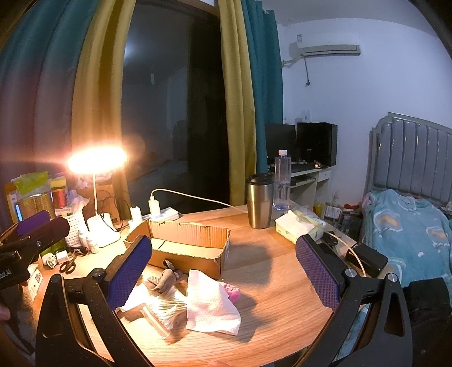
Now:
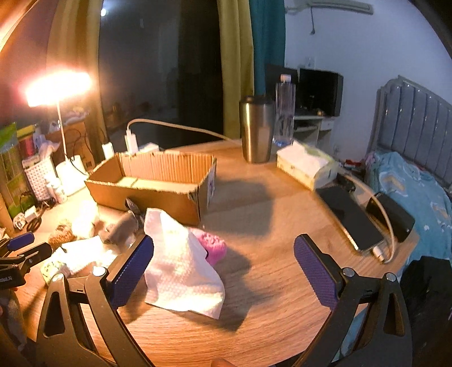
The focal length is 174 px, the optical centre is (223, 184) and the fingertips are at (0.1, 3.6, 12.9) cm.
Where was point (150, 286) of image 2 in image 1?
[189, 318]
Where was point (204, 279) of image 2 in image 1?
[228, 311]
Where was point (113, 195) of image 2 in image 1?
[152, 256]
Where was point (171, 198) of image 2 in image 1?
[201, 261]
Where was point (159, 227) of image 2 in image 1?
[198, 281]
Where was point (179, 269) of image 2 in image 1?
[212, 306]
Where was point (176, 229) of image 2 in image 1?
[210, 281]
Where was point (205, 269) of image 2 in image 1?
[228, 305]
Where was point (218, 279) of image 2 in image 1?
[236, 311]
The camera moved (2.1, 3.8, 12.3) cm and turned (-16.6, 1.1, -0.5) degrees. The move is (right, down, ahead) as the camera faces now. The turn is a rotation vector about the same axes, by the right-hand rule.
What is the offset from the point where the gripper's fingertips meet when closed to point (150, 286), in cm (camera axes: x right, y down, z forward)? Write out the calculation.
Same point in image 1: (189, 318)
Lens distortion: too large to triangulate
Estimated depth ≈ 16.7 cm
Right of the camera ≈ -8.7 cm
Down from the camera ≈ 12.0 cm
Offset = (right, down, depth) - fingertips = (-8.7, 12.0, 16.7) - (0.1, 3.6, 12.9) = (-8.8, 8.4, 3.8) cm
Between the fingers? no
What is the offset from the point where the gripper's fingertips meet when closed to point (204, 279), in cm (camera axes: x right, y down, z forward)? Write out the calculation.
Same point in image 1: (228, 311)
Lens distortion: too large to triangulate
Estimated depth ≈ 15.8 cm
Right of the camera ≈ -1.9 cm
Down from the camera ≈ 9.7 cm
Offset = (right, down, depth) - fingertips = (-1.9, 9.7, 15.8) - (0.1, 3.6, 12.9) = (-2.0, 6.1, 2.9) cm
Between the fingers? no
